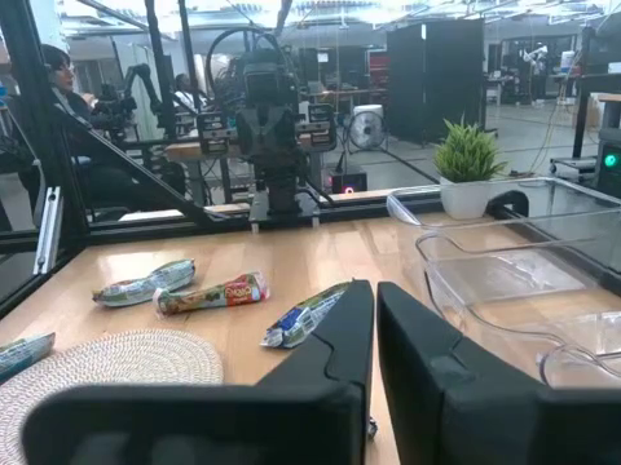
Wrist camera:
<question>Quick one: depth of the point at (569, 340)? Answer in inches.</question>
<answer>~15.0 in</answer>
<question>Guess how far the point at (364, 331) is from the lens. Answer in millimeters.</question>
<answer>~74 mm</answer>
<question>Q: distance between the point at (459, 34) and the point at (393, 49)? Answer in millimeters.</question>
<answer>~859 mm</answer>
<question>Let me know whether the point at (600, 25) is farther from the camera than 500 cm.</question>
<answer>nope</answer>
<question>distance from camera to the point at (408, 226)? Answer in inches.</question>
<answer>~18.5 in</answer>
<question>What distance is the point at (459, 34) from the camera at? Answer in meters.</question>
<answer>~4.796 m</answer>
